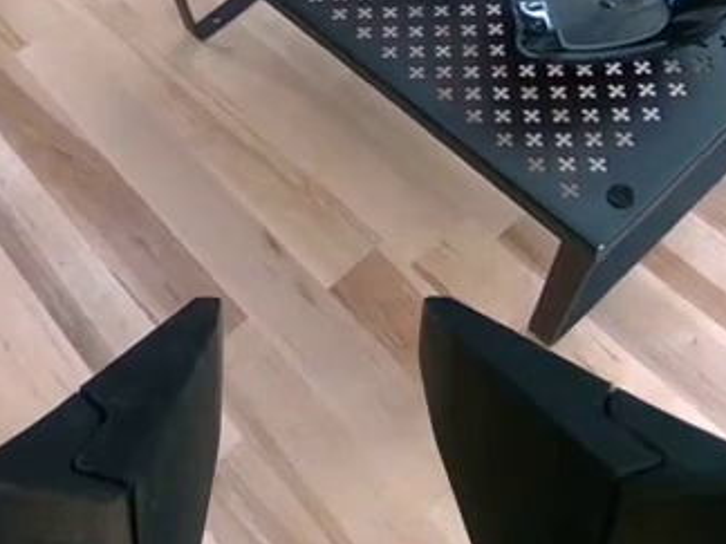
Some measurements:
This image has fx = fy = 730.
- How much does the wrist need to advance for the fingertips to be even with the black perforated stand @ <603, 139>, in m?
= 0.178
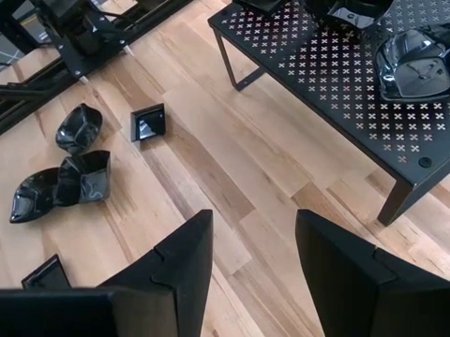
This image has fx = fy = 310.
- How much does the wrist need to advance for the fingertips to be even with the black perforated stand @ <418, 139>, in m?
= 0.165
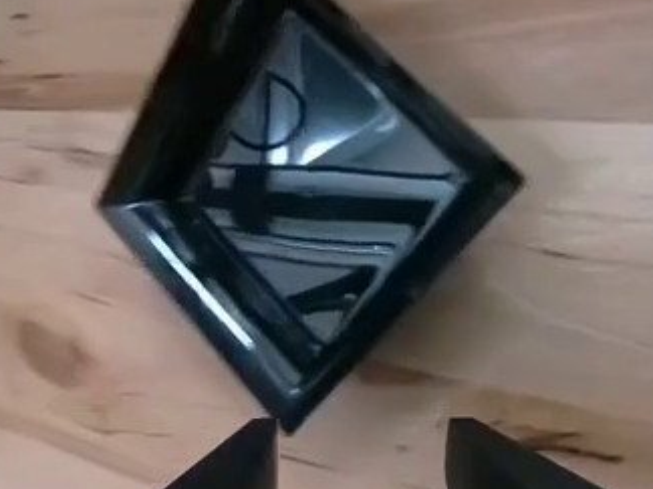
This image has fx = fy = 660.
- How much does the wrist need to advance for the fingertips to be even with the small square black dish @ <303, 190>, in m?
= 0.020
